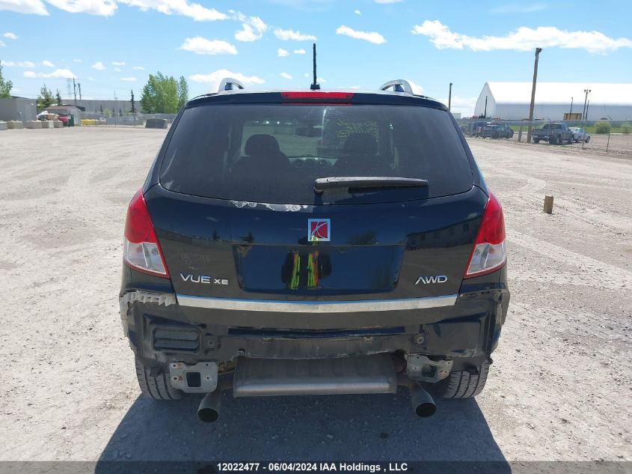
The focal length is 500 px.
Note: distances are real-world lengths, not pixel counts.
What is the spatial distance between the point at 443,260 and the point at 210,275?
1.15 m

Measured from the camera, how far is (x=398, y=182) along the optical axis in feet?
8.11

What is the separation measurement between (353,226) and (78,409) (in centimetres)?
221

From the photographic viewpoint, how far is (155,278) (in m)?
2.51

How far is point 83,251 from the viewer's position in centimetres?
673

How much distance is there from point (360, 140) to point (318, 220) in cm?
78

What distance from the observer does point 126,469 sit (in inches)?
104

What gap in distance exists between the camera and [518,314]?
4.82m

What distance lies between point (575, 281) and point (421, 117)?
396 centimetres

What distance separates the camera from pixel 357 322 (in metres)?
2.47

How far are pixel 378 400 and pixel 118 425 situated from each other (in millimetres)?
1644

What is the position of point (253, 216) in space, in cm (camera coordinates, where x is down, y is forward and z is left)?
(-10, 237, 30)

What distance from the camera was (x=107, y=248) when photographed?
273 inches

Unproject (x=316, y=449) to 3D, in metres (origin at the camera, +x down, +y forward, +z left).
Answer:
(1.20, 2.81, 0.00)

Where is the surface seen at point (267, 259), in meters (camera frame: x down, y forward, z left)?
(0.11, 2.40, 0.23)

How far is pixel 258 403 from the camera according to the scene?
3291 mm

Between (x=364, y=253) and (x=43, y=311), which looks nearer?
(x=364, y=253)

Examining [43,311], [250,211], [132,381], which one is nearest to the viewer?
[250,211]

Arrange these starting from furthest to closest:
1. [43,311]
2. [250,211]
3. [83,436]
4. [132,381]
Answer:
[43,311] → [132,381] → [83,436] → [250,211]

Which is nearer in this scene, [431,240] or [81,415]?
[431,240]

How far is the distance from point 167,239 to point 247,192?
0.45 m

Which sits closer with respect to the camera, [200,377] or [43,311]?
[200,377]

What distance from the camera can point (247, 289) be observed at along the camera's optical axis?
2.41 metres
